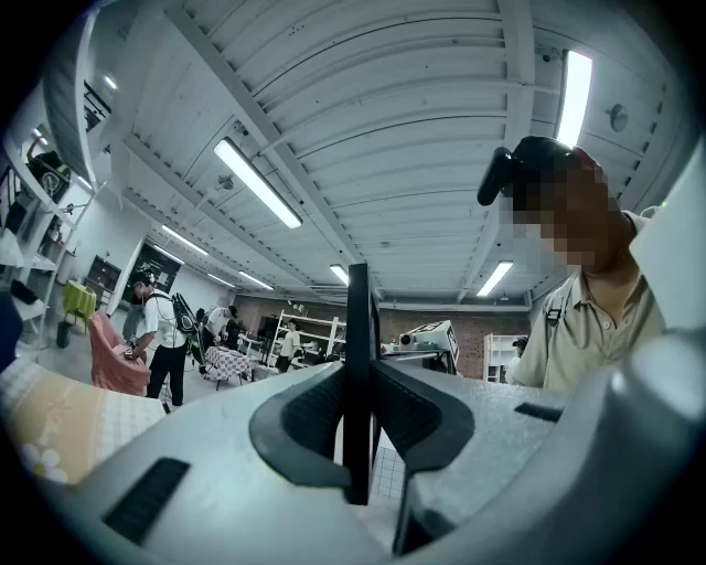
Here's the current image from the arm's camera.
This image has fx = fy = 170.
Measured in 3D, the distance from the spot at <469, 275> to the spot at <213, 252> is 6.23 meters.
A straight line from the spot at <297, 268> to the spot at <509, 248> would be 4.42 meters long.
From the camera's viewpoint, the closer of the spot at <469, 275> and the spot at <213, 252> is the spot at <469, 275>.
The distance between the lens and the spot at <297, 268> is 4.17 meters.
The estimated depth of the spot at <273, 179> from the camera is 1.73 meters.
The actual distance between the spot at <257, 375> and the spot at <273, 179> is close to 4.18 meters.
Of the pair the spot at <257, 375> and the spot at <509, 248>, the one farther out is the spot at <257, 375>.
